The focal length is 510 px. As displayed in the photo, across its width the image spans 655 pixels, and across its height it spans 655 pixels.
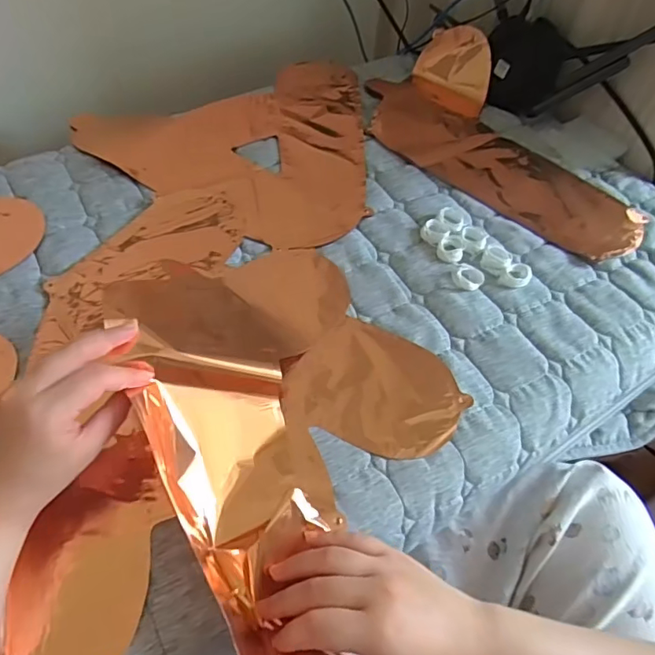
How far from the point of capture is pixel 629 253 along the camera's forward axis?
0.562 metres

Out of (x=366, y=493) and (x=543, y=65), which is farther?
(x=543, y=65)

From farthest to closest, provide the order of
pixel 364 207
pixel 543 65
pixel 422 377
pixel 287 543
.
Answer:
pixel 543 65
pixel 364 207
pixel 422 377
pixel 287 543

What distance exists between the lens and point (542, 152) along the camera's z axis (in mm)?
655

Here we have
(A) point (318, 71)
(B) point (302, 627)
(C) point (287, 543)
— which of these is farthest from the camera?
(A) point (318, 71)

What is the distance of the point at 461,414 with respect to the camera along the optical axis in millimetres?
443

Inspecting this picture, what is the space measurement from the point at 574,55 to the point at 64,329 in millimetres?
669

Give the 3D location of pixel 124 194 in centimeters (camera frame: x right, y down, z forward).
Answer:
(-23.5, -15.4, 58.8)

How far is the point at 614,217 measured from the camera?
1.983 ft

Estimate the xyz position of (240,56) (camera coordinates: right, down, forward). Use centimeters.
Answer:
(-14.5, -44.9, 84.3)

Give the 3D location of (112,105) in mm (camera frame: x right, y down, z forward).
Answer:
(-352, -363, 832)

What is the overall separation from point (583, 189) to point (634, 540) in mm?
401

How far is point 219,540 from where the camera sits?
0.373 m

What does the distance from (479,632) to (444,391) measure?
187 mm

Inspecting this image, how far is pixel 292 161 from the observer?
632 millimetres

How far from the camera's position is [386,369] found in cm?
47.3

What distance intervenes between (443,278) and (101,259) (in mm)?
358

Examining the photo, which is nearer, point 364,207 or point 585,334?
point 585,334

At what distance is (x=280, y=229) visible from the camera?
565 mm

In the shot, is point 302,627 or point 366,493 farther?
point 366,493

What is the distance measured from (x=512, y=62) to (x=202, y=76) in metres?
0.490

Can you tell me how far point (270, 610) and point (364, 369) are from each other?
0.688 feet

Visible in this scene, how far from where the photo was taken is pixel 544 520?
542 millimetres
